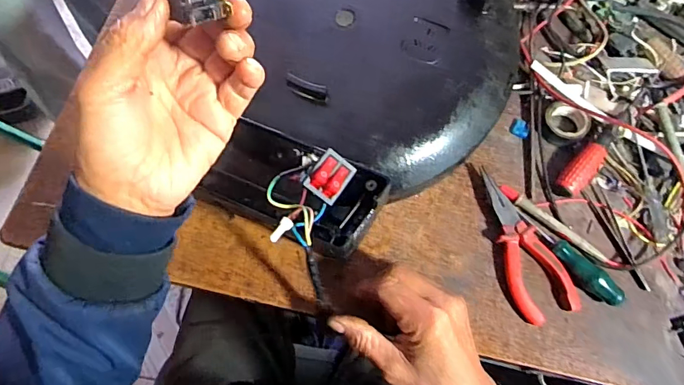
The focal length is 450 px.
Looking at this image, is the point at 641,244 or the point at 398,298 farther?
the point at 641,244

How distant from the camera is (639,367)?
1.292ft

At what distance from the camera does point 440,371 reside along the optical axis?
1.089ft

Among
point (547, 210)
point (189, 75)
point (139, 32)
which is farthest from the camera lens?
point (547, 210)

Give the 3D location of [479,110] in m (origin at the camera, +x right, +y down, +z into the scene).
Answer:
(0.118, -0.070, 0.383)

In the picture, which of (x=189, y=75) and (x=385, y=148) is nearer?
(x=189, y=75)

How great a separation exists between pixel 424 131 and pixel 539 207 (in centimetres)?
15.4

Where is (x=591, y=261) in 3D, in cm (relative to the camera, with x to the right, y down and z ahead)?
(22.7, 6.3, 40.7)

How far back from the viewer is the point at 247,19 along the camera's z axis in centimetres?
25.4

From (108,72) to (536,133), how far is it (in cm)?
38.9

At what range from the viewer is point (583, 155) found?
0.43 m

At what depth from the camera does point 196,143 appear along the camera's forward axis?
0.947ft

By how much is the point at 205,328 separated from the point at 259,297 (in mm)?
310

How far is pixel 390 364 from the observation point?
0.35 m

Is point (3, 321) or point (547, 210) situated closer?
point (3, 321)

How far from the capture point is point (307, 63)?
1.320ft

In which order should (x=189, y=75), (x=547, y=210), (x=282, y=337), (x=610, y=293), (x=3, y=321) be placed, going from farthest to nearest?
1. (x=282, y=337)
2. (x=547, y=210)
3. (x=610, y=293)
4. (x=3, y=321)
5. (x=189, y=75)

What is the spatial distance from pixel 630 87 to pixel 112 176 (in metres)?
0.49

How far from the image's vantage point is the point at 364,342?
354 millimetres

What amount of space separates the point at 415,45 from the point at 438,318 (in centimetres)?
23.1

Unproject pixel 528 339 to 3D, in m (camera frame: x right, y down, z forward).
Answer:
(0.167, 0.131, 0.400)

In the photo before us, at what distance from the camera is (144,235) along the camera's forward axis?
30.9cm

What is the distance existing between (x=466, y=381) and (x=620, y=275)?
19.3cm
